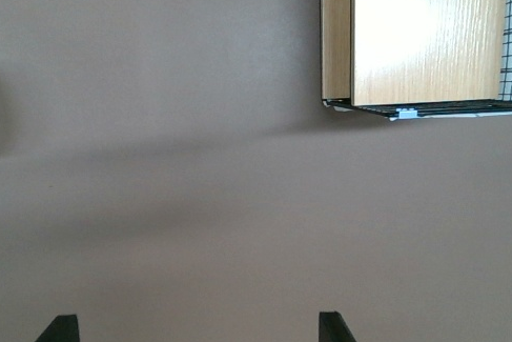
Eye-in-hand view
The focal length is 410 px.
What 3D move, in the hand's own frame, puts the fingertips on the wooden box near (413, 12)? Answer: 19.5 cm right, 17.9 cm up, 27.6 cm forward
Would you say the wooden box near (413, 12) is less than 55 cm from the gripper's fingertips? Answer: yes
